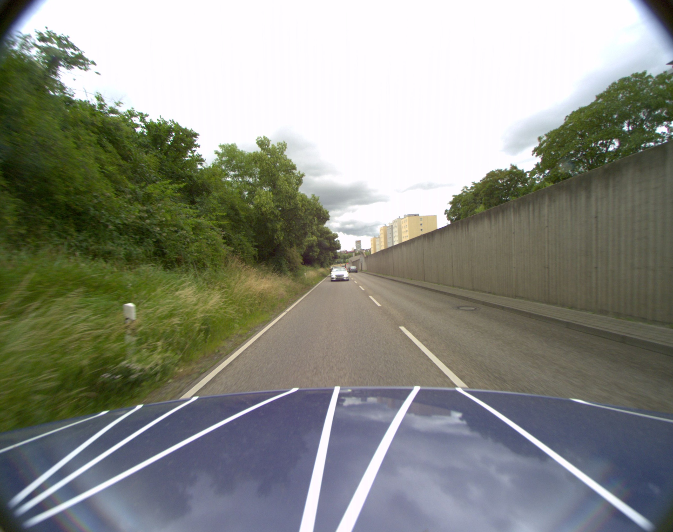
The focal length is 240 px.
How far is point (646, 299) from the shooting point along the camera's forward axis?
14.8ft

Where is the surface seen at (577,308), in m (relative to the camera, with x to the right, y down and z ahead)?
(5.95, 0.99, 5.86)

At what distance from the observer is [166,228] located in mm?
7574

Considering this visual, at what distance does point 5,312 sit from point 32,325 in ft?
0.98

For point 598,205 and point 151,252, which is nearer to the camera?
point 598,205

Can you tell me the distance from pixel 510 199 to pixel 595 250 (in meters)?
52.0

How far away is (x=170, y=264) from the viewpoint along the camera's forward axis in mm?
7314

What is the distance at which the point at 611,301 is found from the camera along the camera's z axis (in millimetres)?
5107

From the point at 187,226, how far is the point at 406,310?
8369 millimetres

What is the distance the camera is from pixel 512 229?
7870 mm

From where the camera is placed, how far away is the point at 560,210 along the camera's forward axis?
20.3 ft

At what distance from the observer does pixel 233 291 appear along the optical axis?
7675 millimetres

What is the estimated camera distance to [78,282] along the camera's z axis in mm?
4156

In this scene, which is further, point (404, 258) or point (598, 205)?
point (404, 258)

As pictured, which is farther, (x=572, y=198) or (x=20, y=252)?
(x=572, y=198)

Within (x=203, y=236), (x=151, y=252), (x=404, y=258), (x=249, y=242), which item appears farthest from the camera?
(x=404, y=258)

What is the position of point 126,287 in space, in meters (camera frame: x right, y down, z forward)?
(-4.33, 0.39, 4.84)

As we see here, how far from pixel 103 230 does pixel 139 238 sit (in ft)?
5.07

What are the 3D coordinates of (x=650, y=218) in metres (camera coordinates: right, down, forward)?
(5.80, -0.93, 4.38)

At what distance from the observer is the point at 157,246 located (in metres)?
7.53

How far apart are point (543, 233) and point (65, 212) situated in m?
12.0

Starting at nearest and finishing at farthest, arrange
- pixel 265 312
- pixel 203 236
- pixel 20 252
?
1. pixel 20 252
2. pixel 265 312
3. pixel 203 236

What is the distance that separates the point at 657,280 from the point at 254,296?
31.2ft
